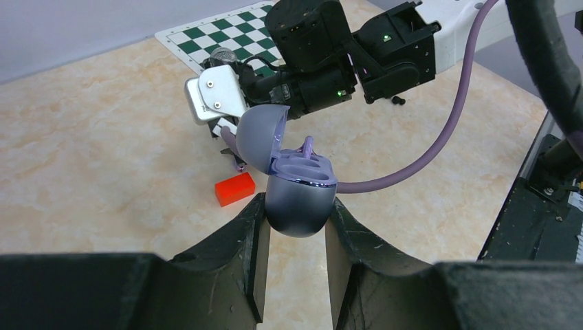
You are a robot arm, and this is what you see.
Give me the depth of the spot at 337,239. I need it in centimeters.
8.9

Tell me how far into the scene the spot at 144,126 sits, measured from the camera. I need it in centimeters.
46.4

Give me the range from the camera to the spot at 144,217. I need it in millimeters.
379

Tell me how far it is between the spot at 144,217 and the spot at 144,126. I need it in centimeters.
16.1

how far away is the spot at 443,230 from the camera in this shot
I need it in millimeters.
450

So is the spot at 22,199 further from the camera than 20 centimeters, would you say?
yep

